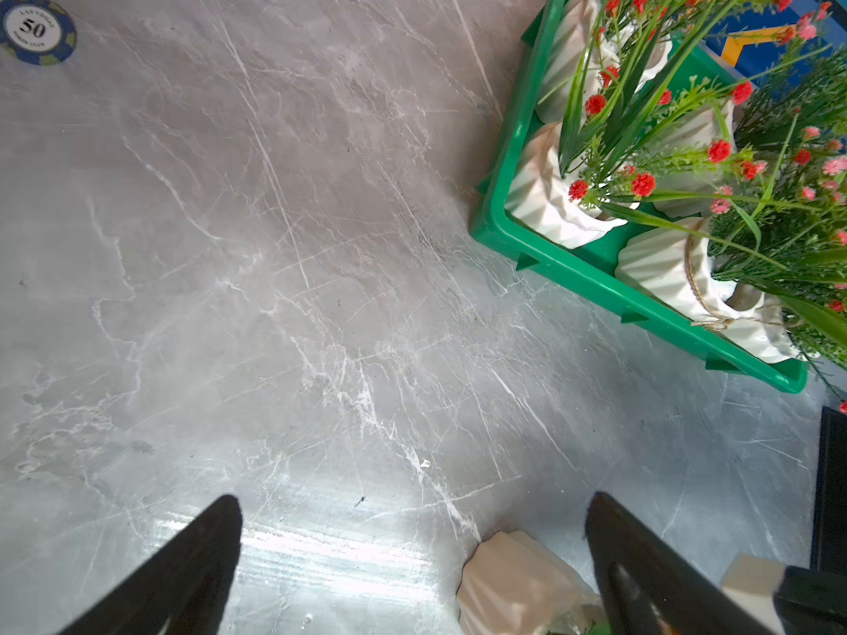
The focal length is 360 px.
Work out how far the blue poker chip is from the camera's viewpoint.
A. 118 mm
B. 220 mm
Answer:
B
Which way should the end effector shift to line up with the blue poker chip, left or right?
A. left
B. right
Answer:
A
